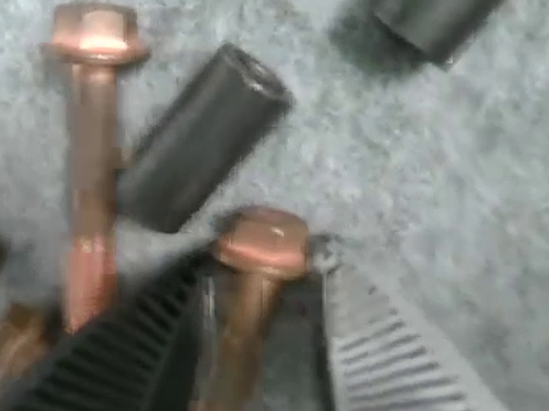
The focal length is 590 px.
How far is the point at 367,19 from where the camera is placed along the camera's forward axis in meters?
0.098

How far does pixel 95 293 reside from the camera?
0.373ft

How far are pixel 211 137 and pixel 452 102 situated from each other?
41mm

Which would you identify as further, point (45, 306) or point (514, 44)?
point (45, 306)

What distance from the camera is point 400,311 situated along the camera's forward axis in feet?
0.337

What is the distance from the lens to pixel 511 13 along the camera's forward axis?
3.80 inches

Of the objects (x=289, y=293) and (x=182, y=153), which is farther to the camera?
(x=289, y=293)

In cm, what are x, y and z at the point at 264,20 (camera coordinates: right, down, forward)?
(-0.2, -3.1, 9.9)

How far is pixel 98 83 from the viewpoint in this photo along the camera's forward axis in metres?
0.099

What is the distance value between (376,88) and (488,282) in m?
0.042

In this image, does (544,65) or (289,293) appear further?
(289,293)

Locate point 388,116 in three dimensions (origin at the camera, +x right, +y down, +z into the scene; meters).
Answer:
(0.020, -0.015, 0.104)

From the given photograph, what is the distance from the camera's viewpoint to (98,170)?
0.104m

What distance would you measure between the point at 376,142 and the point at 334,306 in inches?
1.16

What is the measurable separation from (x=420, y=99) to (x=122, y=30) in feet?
0.169

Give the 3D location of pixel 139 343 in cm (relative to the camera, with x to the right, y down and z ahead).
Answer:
(-2.3, 2.3, 10.0)

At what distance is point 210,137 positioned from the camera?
97 mm

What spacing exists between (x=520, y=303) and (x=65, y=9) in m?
0.097

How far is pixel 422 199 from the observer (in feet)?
0.356

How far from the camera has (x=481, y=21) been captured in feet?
0.299
